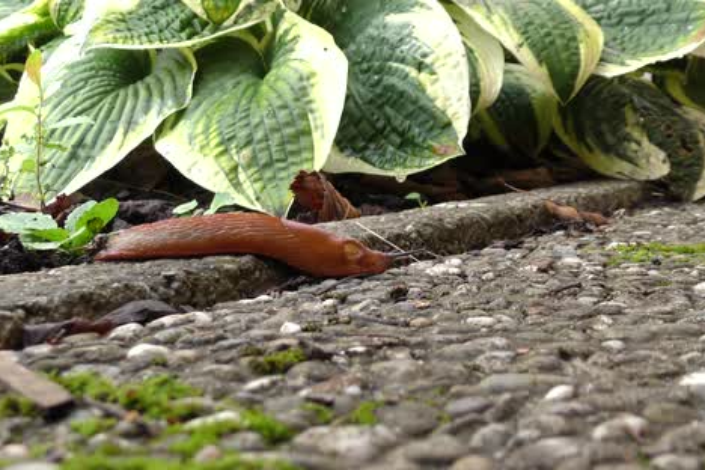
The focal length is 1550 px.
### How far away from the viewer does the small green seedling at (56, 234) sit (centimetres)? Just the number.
58.3

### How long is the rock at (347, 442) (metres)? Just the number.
0.025

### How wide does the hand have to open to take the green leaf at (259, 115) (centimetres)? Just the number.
9.0

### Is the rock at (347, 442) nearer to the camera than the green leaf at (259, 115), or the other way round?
rock

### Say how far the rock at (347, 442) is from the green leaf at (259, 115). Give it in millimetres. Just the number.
348

